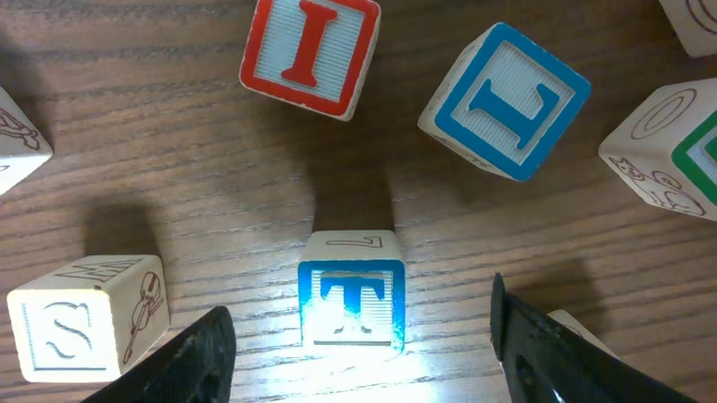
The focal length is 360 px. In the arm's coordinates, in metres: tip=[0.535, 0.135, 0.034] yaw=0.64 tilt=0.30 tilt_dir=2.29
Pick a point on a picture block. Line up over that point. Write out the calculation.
Picture block: at (658, 150)
Going straight down, the gripper lands at: (355, 318)
Offset right in the image: about 0.082 m
Offset up in the image: about 0.048 m
Image right, in the arm's axes = (cos(yaw), sin(yaw)) = (cos(0.64), sin(0.64)) = (0.802, 0.597)
Image up, in the arm's axes = (-sin(yaw), cos(yaw)) = (-0.597, 0.802)
Move = offset right * image right + offset up * image up = 0.082 * (0.802, 0.597) + 0.048 * (-0.597, 0.802) = (0.037, 0.087) m
Target = tip + move = (0.535, 0.135) + (0.037, 0.087) = (0.572, 0.222) m
Distance to move = sqrt(0.037^2 + 0.087^2) = 0.095 m
Lined up already (within 0.02 m)? 0.095 >= 0.02, so no
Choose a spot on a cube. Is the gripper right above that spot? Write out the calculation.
Cube: at (312, 35)
Going straight down, the gripper lands at: (355, 318)
Offset right in the image: about -0.010 m
Offset up in the image: about 0.076 m
Image right, in the arm's axes = (cos(yaw), sin(yaw)) = (cos(0.64), sin(0.64)) = (0.802, 0.597)
Image up, in the arm's axes = (-sin(yaw), cos(yaw)) = (-0.597, 0.802)
Move = offset right * image right + offset up * image up = -0.010 * (0.802, 0.597) + 0.076 * (-0.597, 0.802) = (-0.053, 0.055) m
Target = tip + move = (0.535, 0.135) + (-0.053, 0.055) = (0.482, 0.190) m
Distance to move = sqrt((-0.053)^2 + 0.055^2) = 0.076 m
Lined up (within 0.02 m)? 0.076 >= 0.02, so no
